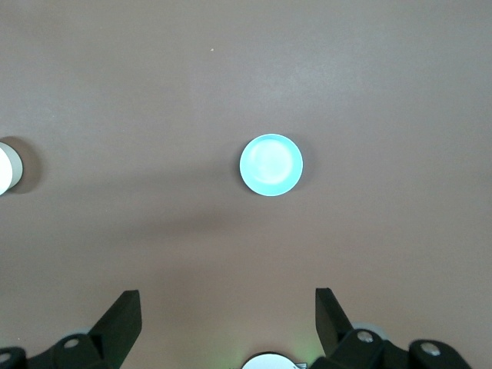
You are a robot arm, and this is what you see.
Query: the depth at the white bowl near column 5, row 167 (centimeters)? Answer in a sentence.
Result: The z-distance from the camera to the white bowl near column 5, row 167 is 56.2 centimeters.
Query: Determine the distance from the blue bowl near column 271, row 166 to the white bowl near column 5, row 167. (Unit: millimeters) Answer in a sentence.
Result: The blue bowl near column 271, row 166 and the white bowl near column 5, row 167 are 512 millimeters apart.
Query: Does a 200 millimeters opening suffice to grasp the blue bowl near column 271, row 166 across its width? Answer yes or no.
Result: yes
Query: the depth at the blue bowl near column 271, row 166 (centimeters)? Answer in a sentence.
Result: The range from the camera to the blue bowl near column 271, row 166 is 60.2 centimeters.
